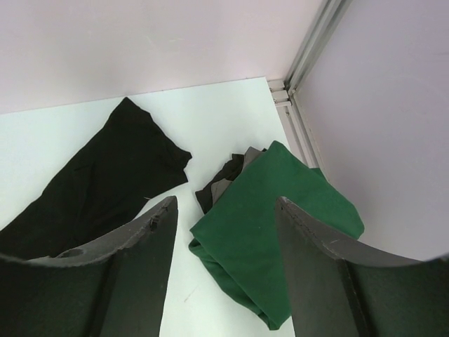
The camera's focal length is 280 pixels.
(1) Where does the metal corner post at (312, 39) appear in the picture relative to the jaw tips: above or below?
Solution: above
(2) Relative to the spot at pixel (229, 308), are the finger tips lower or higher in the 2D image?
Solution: higher
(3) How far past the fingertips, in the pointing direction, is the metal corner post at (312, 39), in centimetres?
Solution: roughly 40.3 cm
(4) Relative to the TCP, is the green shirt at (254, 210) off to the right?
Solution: yes
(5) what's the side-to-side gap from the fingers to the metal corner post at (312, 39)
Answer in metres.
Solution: 0.152 m right
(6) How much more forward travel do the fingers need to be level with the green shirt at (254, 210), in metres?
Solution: roughly 0.131 m
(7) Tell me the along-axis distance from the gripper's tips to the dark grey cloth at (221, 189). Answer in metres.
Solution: roughly 0.175 m
